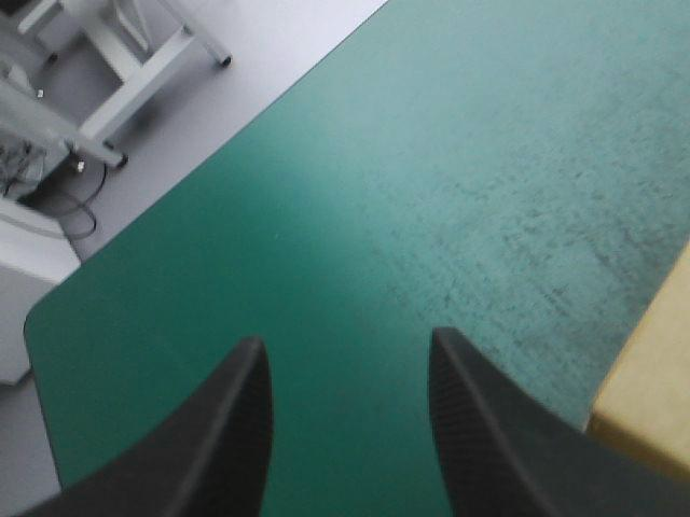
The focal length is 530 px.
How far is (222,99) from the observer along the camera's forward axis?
1779 millimetres

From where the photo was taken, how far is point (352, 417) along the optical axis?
1.470ft

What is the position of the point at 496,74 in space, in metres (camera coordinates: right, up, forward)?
(0.149, 0.151, 0.513)

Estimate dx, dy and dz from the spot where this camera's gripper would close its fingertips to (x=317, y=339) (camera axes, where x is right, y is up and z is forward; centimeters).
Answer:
(-2.3, -6.7, 36.8)

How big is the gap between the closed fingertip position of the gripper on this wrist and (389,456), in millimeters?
339

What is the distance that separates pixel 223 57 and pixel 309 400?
61.19 inches

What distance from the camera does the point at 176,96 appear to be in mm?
1892

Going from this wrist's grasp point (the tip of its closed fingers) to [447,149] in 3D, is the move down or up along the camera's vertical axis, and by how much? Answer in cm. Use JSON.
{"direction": "up", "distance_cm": 11.0}

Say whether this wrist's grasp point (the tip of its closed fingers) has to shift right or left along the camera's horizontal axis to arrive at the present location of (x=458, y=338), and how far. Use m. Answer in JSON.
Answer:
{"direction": "right", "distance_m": 0.022}

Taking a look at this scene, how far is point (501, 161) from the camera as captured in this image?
0.478 m

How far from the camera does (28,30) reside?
2.149m

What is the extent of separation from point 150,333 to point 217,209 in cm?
15.0

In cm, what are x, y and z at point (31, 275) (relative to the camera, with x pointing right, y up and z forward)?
(-83.7, -11.7, 145.9)

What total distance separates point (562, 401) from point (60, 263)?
1608 millimetres

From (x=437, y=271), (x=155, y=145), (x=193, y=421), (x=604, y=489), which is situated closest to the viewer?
(x=604, y=489)

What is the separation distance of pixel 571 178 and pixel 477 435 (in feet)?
1.339

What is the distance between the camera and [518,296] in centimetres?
42.9

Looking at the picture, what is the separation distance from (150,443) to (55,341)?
0.630 meters

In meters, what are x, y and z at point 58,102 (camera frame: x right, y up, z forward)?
(-1.035, 0.475, 1.977)

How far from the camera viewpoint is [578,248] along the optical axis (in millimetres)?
423

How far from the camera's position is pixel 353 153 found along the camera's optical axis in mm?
549

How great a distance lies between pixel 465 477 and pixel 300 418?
39.6 centimetres

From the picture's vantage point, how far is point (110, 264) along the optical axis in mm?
635

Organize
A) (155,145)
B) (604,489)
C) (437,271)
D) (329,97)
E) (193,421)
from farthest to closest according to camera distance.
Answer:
(155,145) → (329,97) → (437,271) → (193,421) → (604,489)

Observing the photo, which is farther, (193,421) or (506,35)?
(506,35)

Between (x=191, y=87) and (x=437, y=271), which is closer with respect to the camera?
(x=437, y=271)

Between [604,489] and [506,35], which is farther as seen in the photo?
[506,35]
